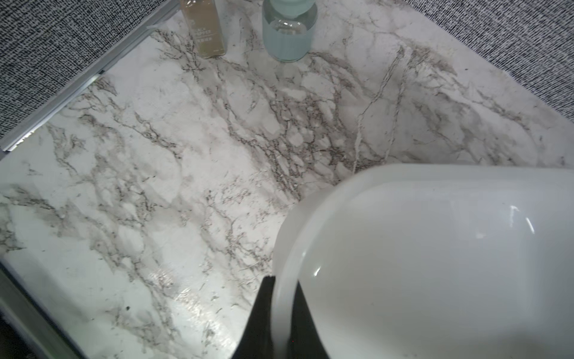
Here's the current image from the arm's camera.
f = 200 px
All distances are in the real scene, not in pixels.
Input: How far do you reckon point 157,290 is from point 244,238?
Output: Estimated: 4.8 in.
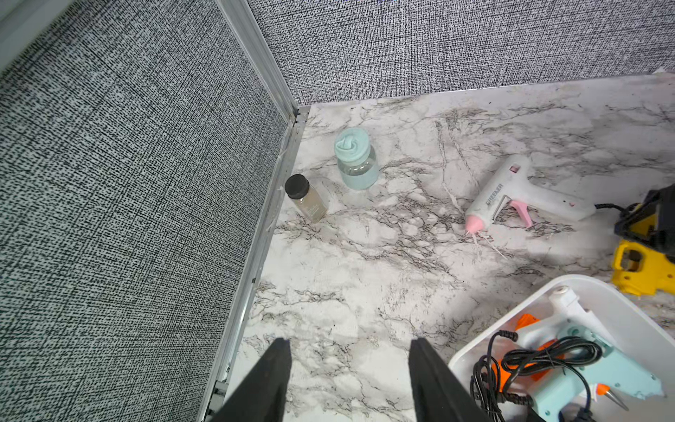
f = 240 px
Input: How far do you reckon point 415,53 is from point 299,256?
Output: Estimated: 19.1 in.
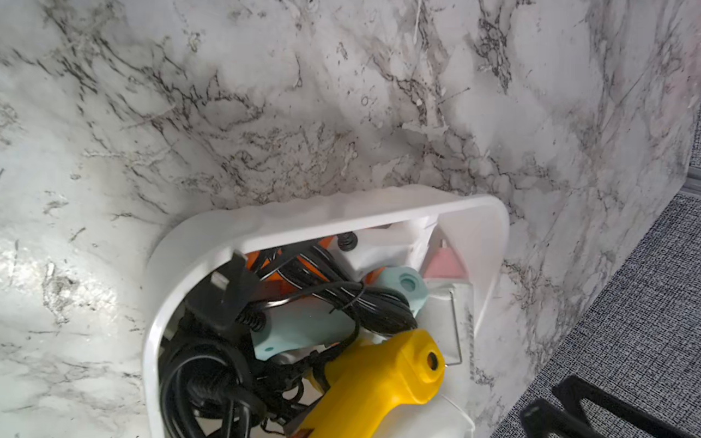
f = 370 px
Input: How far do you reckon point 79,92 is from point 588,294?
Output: Estimated: 29.3 in.
